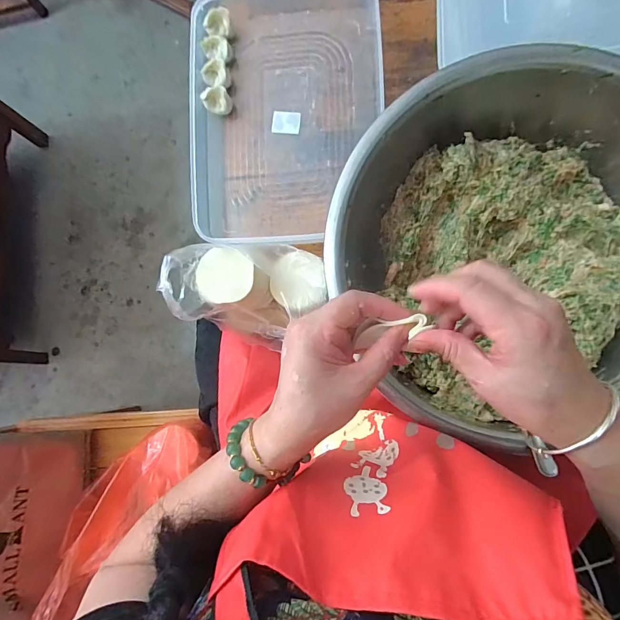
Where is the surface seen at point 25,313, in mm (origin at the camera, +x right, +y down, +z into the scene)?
(-824, 23, 1183)

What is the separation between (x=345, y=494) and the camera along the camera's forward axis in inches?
10.77

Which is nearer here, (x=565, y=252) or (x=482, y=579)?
(x=482, y=579)

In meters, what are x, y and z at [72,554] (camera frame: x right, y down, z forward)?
(-0.343, 0.360, 0.540)

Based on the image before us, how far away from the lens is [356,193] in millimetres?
405

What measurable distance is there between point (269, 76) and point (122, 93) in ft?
3.134

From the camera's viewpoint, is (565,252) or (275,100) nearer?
(565,252)

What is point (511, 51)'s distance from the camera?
15.37 inches

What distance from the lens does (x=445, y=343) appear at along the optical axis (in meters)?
0.242

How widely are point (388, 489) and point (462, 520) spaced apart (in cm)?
6.3

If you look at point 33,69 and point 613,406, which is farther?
point 33,69

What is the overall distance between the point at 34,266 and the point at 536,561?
4.705 ft

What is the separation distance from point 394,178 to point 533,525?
38.9cm

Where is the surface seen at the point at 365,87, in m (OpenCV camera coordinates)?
(0.081, -0.299, 0.555)

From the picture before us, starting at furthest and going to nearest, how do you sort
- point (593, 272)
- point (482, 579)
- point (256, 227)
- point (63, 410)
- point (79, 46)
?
1. point (79, 46)
2. point (63, 410)
3. point (256, 227)
4. point (593, 272)
5. point (482, 579)

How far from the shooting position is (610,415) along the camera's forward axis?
203mm

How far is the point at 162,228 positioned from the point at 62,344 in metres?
0.462

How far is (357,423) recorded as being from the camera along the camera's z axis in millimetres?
397

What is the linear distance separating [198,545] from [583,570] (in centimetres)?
58.6

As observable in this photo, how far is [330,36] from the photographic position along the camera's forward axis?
58.4 cm

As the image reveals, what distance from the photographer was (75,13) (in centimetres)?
142.4

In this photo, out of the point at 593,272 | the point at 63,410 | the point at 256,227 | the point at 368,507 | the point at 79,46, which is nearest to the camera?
the point at 368,507

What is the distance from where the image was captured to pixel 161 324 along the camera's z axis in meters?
1.130
